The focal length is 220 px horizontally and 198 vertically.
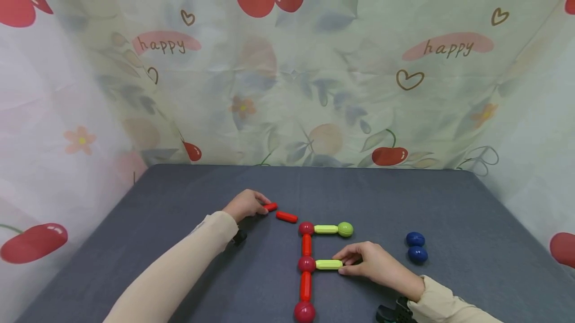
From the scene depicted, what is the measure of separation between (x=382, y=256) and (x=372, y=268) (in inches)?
1.08

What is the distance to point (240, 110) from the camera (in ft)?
2.006

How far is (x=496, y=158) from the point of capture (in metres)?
0.651

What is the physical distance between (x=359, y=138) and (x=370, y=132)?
0.035 metres

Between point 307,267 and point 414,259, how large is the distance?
0.217 m

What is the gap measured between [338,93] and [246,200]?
14.58 inches

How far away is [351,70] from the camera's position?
526mm

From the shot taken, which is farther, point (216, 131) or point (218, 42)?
point (216, 131)

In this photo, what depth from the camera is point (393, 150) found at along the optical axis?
649mm

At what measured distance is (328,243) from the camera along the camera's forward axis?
488 millimetres

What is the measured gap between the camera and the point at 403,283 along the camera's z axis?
0.340 m

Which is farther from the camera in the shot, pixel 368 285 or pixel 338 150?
pixel 338 150

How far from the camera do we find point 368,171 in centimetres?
69.0

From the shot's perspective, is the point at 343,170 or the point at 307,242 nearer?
the point at 307,242

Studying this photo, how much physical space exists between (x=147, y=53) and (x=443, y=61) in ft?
2.117

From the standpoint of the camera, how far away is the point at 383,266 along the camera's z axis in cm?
36.6

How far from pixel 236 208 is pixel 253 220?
0.118 metres

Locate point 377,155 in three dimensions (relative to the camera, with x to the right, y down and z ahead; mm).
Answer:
(269, -22, 664)

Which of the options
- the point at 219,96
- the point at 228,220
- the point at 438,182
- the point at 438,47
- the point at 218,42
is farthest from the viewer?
the point at 438,182

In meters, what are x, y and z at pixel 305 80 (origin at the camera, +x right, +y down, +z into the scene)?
(0.045, -0.219, 0.541)

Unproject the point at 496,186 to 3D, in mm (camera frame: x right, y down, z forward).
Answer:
(607, 81, 647)

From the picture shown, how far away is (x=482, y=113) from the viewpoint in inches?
21.88

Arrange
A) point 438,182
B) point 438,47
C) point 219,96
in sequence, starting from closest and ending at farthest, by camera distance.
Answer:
point 438,47 < point 219,96 < point 438,182
